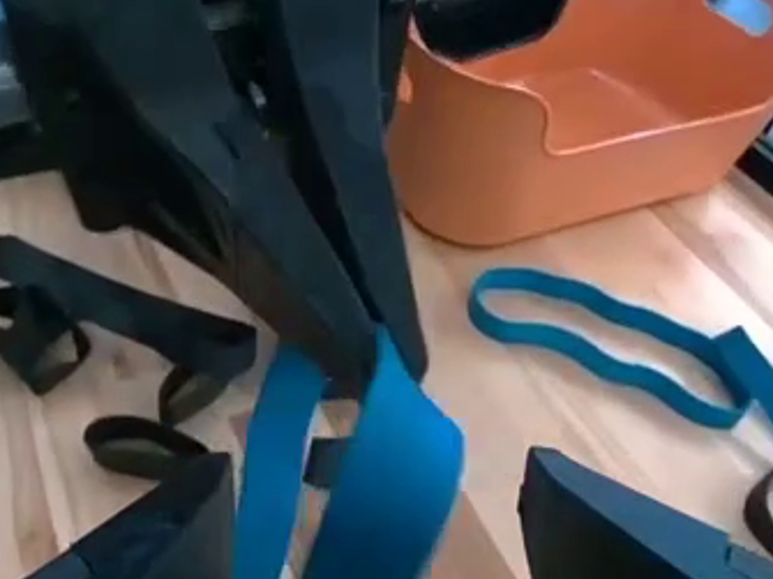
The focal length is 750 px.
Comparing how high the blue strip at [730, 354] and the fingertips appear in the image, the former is higher.
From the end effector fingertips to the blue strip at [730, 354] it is 14 inches.
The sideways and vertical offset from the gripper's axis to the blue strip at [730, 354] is 8 inches right and 3 inches down.
